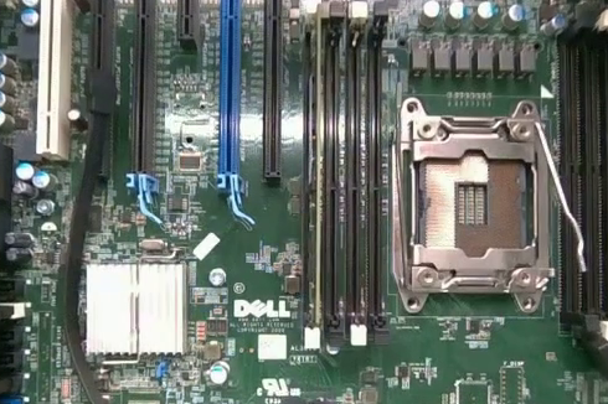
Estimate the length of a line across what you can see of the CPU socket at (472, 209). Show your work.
Actual span ~ 8.3 cm
Endpoints: (471, 118), (473, 293)
Span in the image = sqrt((473 - 471)**2 + (293 - 118)**2) = 175 px
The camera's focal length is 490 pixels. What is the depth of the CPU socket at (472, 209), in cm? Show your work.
Distance from the camera = focal length * actual span / span in the image = 490 * 8.3 / 175 = 23.2 cm
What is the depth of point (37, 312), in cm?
23.1
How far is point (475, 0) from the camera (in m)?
0.238
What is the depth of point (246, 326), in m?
0.232
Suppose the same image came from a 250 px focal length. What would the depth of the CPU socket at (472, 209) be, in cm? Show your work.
Distance from the camera = focal length * actual span / span in the image = 250 * 8.3 / 175 = 11.9 cm
